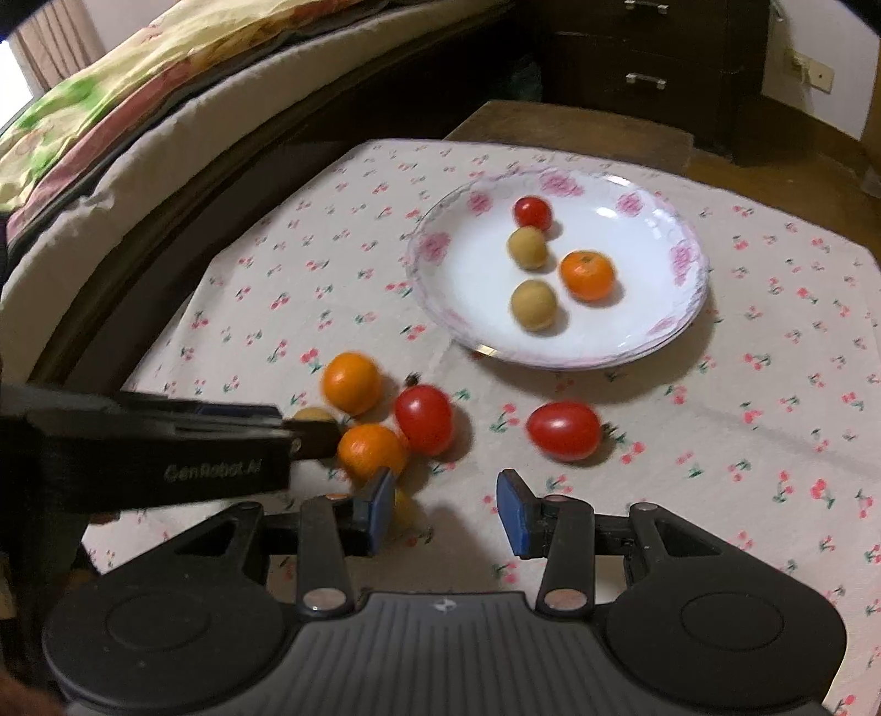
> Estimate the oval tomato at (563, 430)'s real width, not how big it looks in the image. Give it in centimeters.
3.6cm
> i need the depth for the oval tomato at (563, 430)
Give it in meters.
Roughly 0.181m from the viewpoint.
